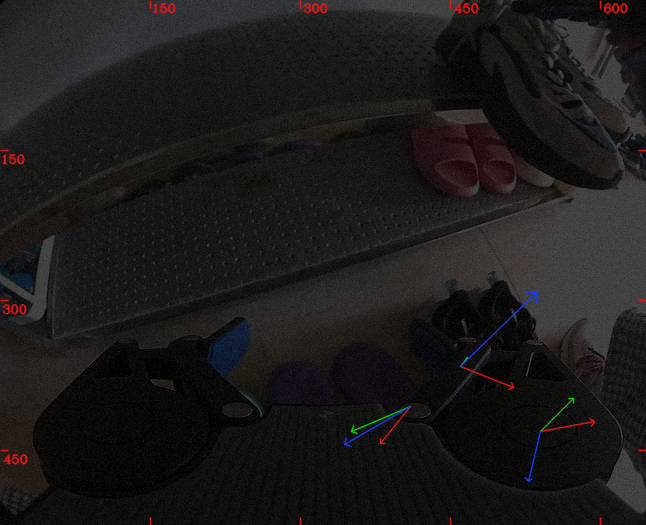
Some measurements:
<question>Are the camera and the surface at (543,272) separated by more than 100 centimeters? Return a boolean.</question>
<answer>False</answer>
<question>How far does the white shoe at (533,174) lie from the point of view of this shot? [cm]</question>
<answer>53.3 centimeters</answer>
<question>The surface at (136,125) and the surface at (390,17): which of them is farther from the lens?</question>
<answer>The surface at (390,17)</answer>
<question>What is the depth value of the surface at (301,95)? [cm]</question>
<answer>23.0 centimeters</answer>
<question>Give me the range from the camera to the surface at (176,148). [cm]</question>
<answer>19.8 centimeters</answer>
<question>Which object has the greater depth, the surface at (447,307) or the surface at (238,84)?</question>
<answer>The surface at (447,307)</answer>
